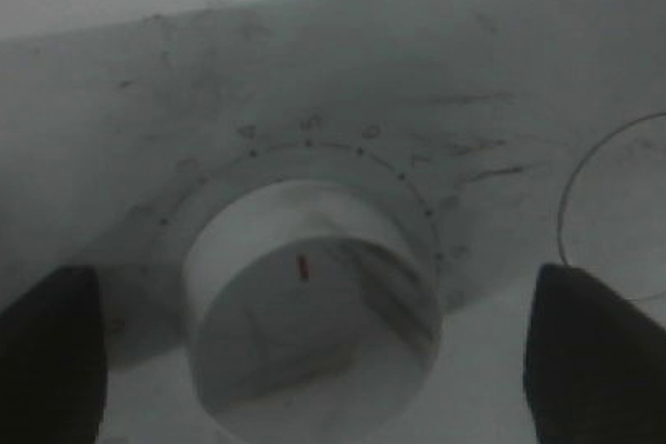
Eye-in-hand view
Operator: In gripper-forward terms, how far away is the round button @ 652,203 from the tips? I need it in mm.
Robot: I'd say 23 millimeters.
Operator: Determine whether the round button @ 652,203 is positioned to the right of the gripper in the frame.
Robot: Yes.
